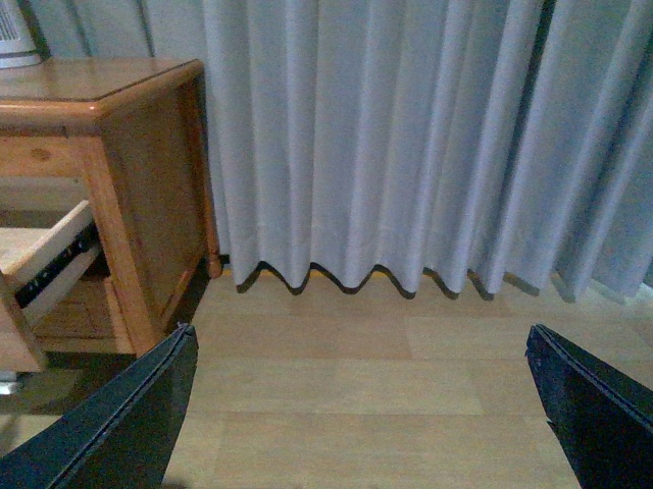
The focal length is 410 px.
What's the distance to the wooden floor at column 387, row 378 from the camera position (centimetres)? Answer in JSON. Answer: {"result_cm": 77.3}
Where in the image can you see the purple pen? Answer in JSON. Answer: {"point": null}
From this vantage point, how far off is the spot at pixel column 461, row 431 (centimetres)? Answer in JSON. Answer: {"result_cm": 67.8}
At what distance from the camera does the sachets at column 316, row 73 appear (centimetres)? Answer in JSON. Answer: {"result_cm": null}
